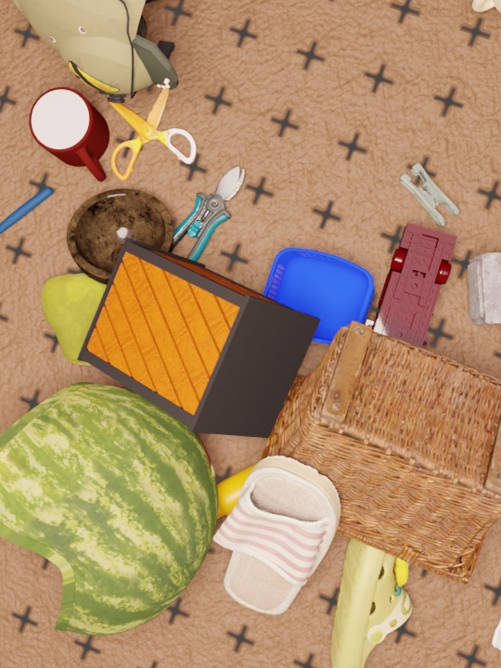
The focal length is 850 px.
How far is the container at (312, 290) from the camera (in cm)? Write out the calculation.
Endpoints: (267, 278), (366, 315)
True span ≈ 11.9 cm
Apparent span = √((366 - 267)² + (315 - 278)²) = 106 px
Distance from the camera = focal length × true span / apparent span = 850 × 11.9 / 106 = 95.4 cm
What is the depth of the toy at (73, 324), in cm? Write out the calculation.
Endpoints: (75, 273), (76, 364)
True span ≈ 10.7 cm
Apparent span = √((76 - 75)² + (364 - 273)²) = 91 px
Distance from the camera = focal length × true span / apparent span = 850 × 10.7 / 91 = 99.9 cm
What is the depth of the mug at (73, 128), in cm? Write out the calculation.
Endpoints: (42, 94), (104, 180)
True span ≈ 12.2 cm
Apparent span = √((104 - 42)² + (180 - 94)²) = 106 px
Distance from the camera = focal length × true span / apparent span = 850 × 12.2 / 106 = 97.8 cm
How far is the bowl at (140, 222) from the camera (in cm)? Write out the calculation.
Endpoints: (71, 256), (165, 205)
True span ≈ 12.3 cm
Apparent span = √((165 - 71)² + (256 - 205)²) = 107 px
Distance from the camera = focal length × true span / apparent span = 850 × 12.3 / 107 = 97.7 cm
